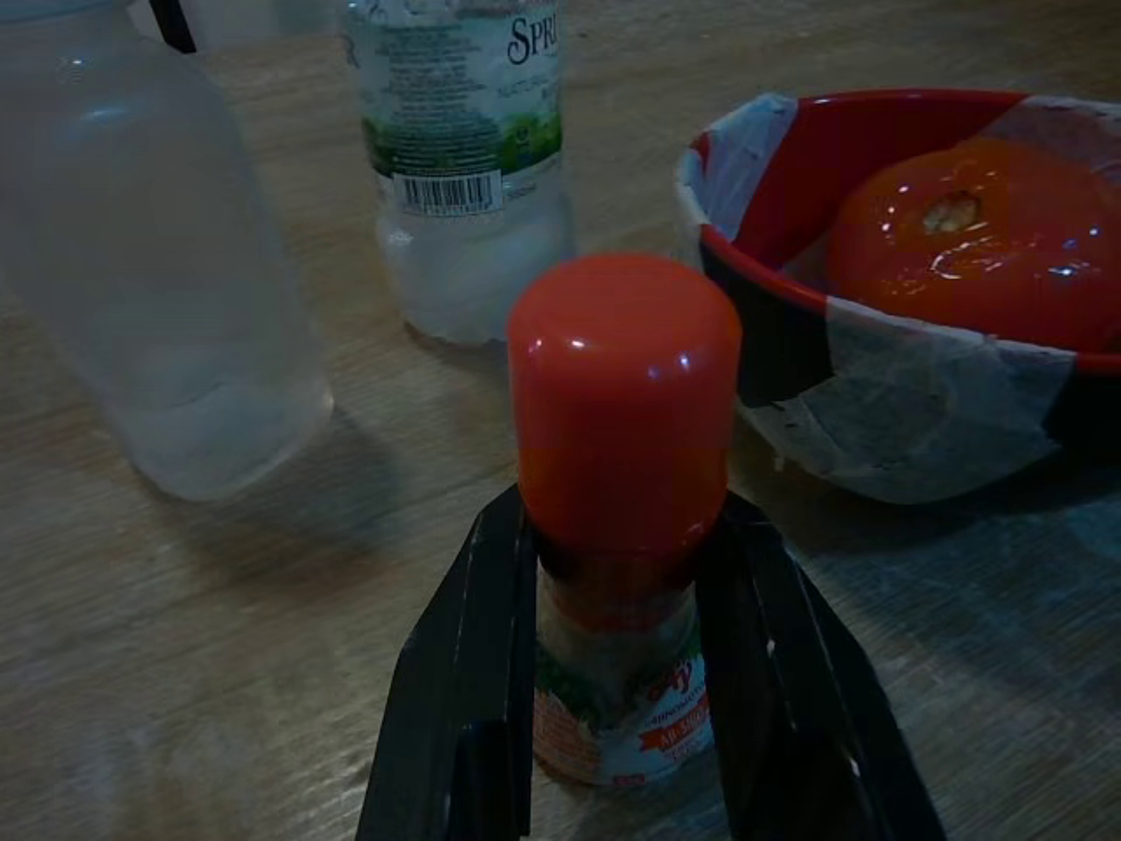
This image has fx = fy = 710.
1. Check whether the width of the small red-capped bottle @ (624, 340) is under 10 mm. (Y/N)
N
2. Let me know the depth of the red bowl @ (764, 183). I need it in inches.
7.7
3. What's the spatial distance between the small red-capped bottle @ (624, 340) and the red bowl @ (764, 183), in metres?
0.147
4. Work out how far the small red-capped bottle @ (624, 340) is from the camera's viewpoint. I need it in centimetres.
7.1
